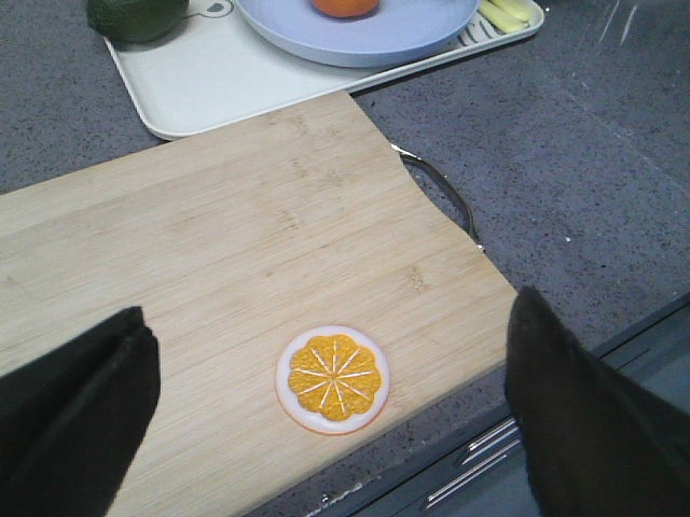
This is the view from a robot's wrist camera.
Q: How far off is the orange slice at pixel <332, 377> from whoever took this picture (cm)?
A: 27.2 centimetres, roughly.
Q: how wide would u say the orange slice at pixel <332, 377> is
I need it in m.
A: Approximately 0.058 metres.
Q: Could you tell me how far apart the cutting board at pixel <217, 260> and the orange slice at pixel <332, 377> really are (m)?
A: The distance is about 0.101 metres.
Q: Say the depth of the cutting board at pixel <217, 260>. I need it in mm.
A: 316 millimetres, roughly.
